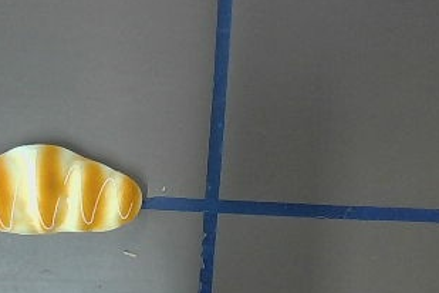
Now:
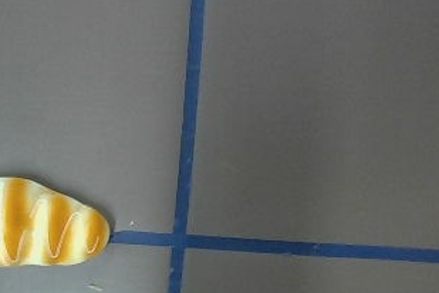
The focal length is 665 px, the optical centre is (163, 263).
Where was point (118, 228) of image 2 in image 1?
[151, 194]
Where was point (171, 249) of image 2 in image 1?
[203, 214]
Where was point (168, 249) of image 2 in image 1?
[201, 214]
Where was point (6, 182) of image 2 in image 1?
[39, 149]
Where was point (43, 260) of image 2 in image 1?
[77, 227]
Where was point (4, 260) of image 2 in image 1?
[40, 228]
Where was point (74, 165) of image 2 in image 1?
[106, 131]
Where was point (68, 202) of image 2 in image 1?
[101, 169]
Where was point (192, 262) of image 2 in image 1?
[225, 227]
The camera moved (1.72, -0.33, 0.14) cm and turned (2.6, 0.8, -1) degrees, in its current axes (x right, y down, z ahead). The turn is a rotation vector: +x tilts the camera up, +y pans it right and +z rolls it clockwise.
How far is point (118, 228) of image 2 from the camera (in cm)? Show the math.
Same point in image 1: (151, 194)
Lens distortion: small
With the camera's turn undone = (151, 194) rotated by (-2.6, -0.8, 1) degrees = (143, 224)
Shift in x = 143 − 118 = 25 px
Pixels from centre = 143 − 163 = -20 px
Depth = (focal length × move right − pixels from centre × move ahead) ÷ shift = (665 × 1.72 − (-20) × 0.14) ÷ 25 = (1143.8 − (-2.8)) ÷ 25 = 1146.6 ÷ 25 = 45.9 cm
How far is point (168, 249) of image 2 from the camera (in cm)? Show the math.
Same point in image 1: (201, 214)
Lens distortion: small
With the camera's turn undone = (201, 214) rotated by (-2.6, -0.8, 1) degrees = (192, 245)
Shift in x = 192 − 168 = 24 px
Pixels from centre = 192 − 163 = 29 px
Depth = (focal length × move right − pixels from centre × move ahead) ÷ shift = (665 × 1.72 − 29 × 0.14) ÷ 24 = (1143.8 − 4.06) ÷ 24 = 1139.74 ÷ 24 = 47.5 cm
